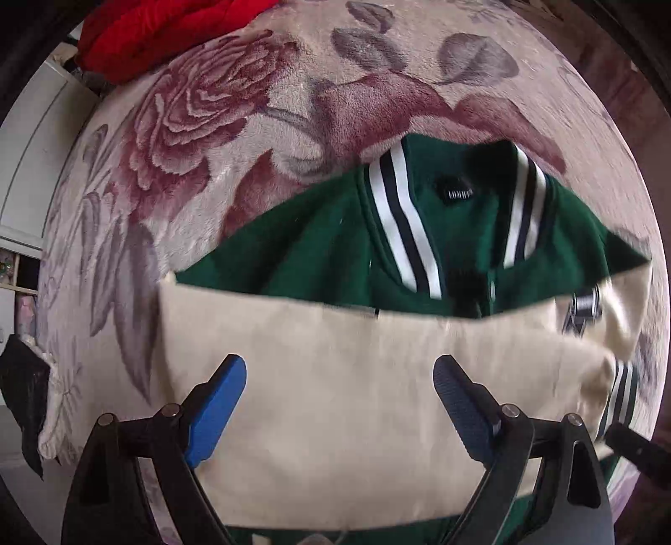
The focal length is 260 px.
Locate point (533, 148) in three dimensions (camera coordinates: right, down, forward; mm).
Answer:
(255, -174, 225)

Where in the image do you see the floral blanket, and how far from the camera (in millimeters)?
(235, 117), 285 millimeters

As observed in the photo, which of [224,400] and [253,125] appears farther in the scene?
[253,125]

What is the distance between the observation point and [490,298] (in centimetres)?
20.5

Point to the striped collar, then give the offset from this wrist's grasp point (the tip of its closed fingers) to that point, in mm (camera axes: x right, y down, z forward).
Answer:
(402, 218), offset (56, -88, 73)

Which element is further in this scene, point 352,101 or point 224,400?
point 352,101

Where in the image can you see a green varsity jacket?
(318, 247)

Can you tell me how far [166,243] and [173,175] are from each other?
0.332ft

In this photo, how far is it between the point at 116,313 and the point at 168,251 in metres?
0.13

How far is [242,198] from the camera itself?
0.856ft

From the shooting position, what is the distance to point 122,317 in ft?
0.86

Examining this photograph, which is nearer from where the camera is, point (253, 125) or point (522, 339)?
point (522, 339)

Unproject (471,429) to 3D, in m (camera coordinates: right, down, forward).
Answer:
(0.047, 0.050, 0.070)

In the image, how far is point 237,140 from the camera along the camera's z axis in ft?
0.91

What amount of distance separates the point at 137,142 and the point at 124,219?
0.550 feet

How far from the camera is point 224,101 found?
294mm

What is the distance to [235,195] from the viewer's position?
0.862 ft

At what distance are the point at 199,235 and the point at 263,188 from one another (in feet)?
0.30

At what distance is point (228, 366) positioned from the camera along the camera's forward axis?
0.10 m

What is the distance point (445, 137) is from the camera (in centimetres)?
24.1
